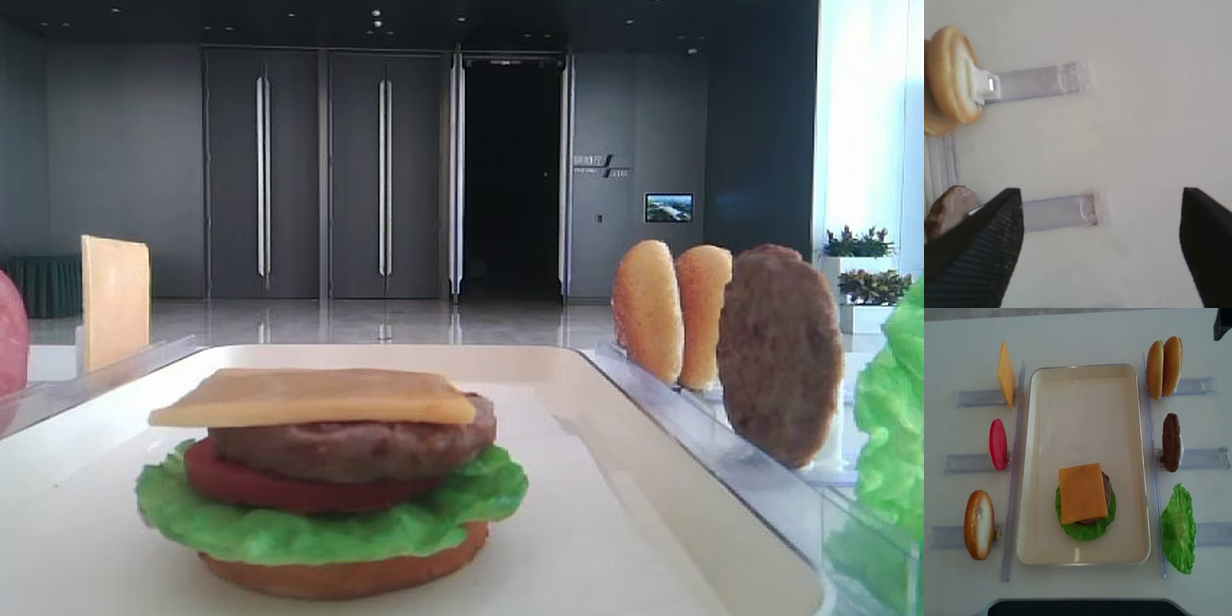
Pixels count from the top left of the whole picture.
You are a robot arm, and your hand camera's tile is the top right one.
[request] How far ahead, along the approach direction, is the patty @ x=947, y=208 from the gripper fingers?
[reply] 13.2 centimetres
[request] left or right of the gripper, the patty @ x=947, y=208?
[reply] left
